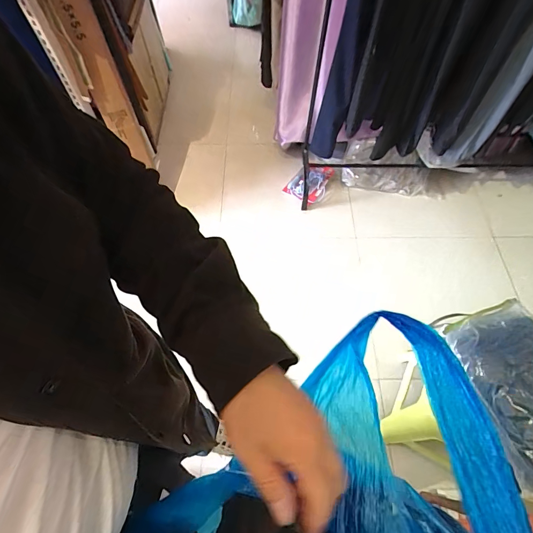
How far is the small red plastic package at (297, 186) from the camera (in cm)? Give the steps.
Opposite edges: (329, 167), (309, 205)
Physical size ≈ 19.4 cm
Apparent size = √((329 - 309)² + (205 - 167)²) = 43 px
Focal length ≈ 340 px
Distance from the camera = focal length × physical size / apparent size = 340 × 19.4 / 43 = 153.4 cm
